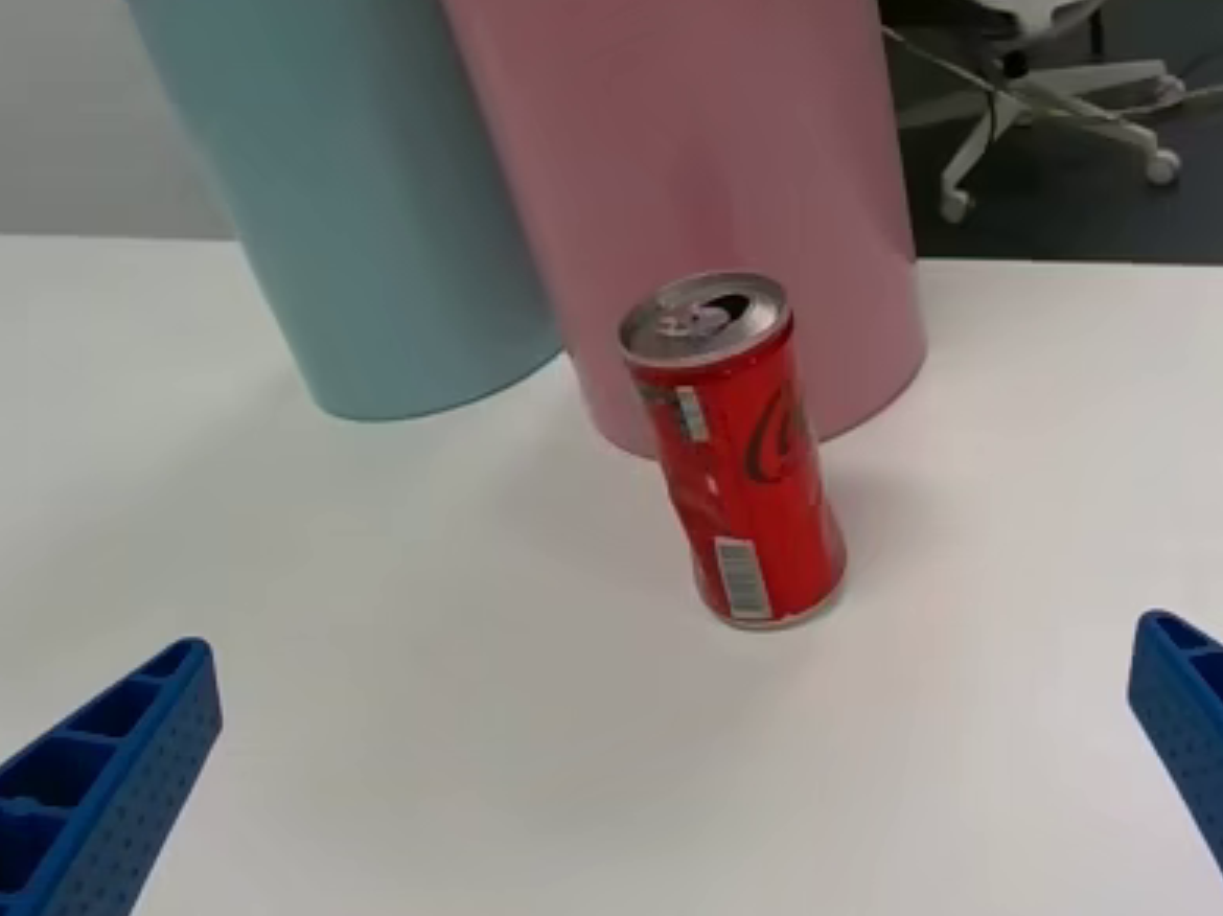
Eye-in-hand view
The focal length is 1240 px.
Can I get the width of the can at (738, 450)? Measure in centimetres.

4.6 centimetres

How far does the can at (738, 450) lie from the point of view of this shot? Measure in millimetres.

356 millimetres

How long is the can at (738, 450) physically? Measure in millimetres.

113 millimetres

